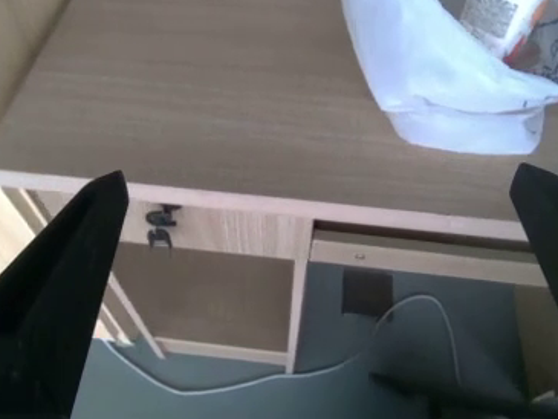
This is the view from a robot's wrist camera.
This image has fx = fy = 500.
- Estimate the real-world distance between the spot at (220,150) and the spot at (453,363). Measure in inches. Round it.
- Approximately 33 inches
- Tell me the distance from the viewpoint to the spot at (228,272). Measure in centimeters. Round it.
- Approximately 105 centimeters
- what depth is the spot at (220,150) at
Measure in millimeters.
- Approximately 483 millimeters
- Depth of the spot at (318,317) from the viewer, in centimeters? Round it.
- Approximately 114 centimeters
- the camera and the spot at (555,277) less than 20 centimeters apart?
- Yes
